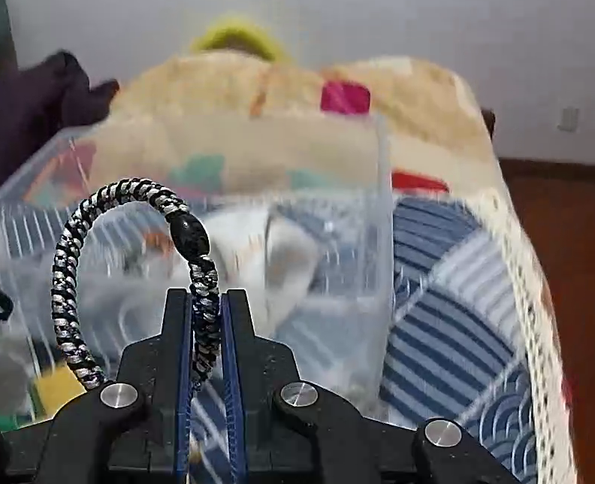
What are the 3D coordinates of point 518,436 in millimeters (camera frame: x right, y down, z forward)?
(108, 92, 189)

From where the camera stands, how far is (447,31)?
54.48 inches

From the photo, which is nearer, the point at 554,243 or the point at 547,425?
the point at 547,425

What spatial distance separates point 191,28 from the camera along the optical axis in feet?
4.688

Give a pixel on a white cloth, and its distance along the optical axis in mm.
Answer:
[266,251], 238 mm

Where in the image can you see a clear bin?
(379, 221)

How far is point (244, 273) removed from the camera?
0.738ft

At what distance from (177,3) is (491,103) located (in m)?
1.156

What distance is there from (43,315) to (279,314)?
0.143 m

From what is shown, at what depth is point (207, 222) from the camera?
0.869ft

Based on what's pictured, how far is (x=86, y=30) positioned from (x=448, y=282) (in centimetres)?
164.6

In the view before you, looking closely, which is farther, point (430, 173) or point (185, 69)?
point (185, 69)

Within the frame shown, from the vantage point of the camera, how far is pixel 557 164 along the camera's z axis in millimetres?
1628

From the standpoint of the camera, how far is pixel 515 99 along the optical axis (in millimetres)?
1501

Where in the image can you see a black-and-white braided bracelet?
(93,258)

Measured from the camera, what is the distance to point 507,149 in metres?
1.626

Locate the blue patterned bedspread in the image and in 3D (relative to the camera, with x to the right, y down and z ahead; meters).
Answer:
(461, 319), at (0.090, 0.042, 0.239)

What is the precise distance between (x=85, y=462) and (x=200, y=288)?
6.1cm

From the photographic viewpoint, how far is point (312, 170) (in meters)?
0.331

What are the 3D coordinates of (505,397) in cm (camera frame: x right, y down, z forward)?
(10.4, 7.6, 20.3)
